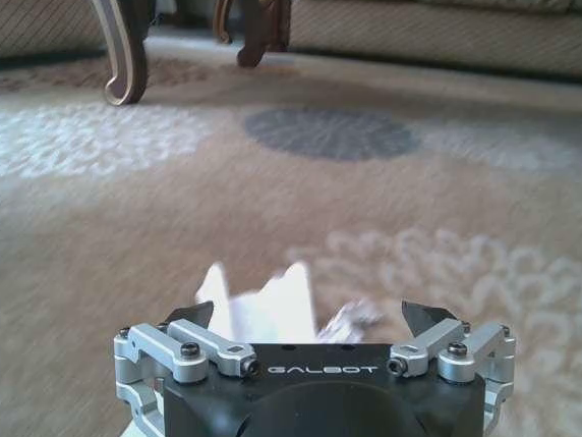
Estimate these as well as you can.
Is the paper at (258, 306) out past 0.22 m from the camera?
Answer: Yes
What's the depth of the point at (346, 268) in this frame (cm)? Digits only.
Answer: 41.0
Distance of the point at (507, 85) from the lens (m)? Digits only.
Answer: 1.516
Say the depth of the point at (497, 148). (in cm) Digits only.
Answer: 79.9
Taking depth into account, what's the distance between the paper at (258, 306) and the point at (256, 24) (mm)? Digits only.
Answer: 1354
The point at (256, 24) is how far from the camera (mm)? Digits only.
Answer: 1450
